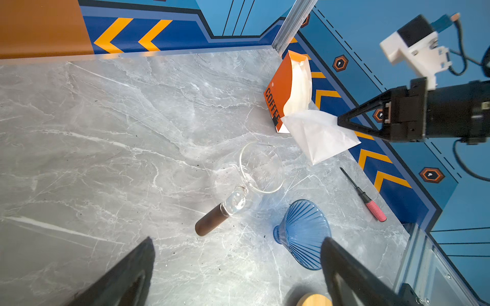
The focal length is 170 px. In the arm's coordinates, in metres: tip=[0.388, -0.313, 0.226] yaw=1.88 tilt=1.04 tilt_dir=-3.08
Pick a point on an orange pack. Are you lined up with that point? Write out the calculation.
Orange pack: pixel (278, 94)
Spot straight below the gripper: (182, 254)
Gap right in the picture ≈ 0.176 m
Gap up in the picture ≈ 0.327 m
Picture right, in the arm's axes = (cos(yaw), sin(yaw)) = (cos(1.88), sin(1.88)) = (-0.304, 0.953)
Picture up, in the arm's axes = (-sin(yaw), cos(yaw)) = (-0.953, -0.304)
Move = gap right × picture right + gap up × picture up = 0.176 × (-0.304, 0.953) + 0.327 × (-0.953, -0.304) = (-0.365, 0.068) m
New position = tip + move = (0.388, -0.313) + (-0.365, 0.068) = (0.023, -0.245) m
Length of the move = √((-0.365)² + 0.068²) = 0.371 m
Lined up (within 0.02 m)? 0.371 ≥ 0.02, so no
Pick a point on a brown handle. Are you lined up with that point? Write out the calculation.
Brown handle: pixel (215, 217)
Spot straight below the gripper: (182, 254)
Gap right in the picture ≈ 0.026 m
Gap up in the picture ≈ 0.039 m
Picture right, in the arm's axes = (cos(yaw), sin(yaw)) = (cos(1.88), sin(1.88)) = (-0.304, 0.953)
Picture up, in the arm's axes = (-sin(yaw), cos(yaw)) = (-0.953, -0.304)
Move = gap right × picture right + gap up × picture up = 0.026 × (-0.304, 0.953) + 0.039 × (-0.953, -0.304) = (-0.045, 0.013) m
New position = tip + move = (0.388, -0.313) + (-0.045, 0.013) = (0.343, -0.300) m
Length of the move = √((-0.045)² + 0.013²) = 0.047 m
Lined up (within 0.02 m)? 0.047 ≥ 0.02, so no
